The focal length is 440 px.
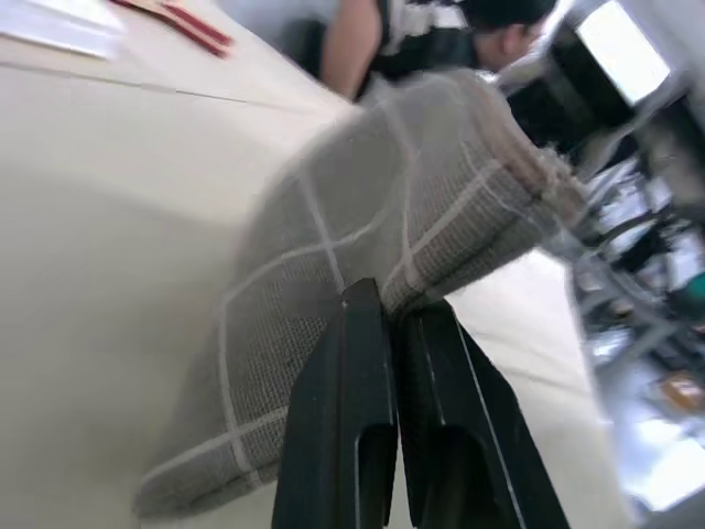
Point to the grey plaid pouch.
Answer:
[364, 266]

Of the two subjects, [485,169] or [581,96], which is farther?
[581,96]

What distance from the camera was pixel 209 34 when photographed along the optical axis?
48.2 centimetres

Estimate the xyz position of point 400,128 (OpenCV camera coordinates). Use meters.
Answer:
(0.015, -0.040, 0.125)

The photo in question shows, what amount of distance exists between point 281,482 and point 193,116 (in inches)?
12.15

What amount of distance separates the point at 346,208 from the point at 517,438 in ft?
0.262

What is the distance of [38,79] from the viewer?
23.2cm

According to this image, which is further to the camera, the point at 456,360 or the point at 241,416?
the point at 241,416

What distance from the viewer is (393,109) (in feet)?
0.433

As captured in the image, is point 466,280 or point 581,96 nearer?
point 466,280

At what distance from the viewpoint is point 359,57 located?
2.993 ft

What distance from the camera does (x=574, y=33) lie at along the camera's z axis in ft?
0.540

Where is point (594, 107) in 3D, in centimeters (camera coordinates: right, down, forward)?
(9.9, -6.4, 17.3)

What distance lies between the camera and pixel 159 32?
1.329 ft

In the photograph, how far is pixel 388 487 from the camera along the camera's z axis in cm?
6.3

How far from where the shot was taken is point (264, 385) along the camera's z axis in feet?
0.329

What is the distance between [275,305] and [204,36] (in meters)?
0.459
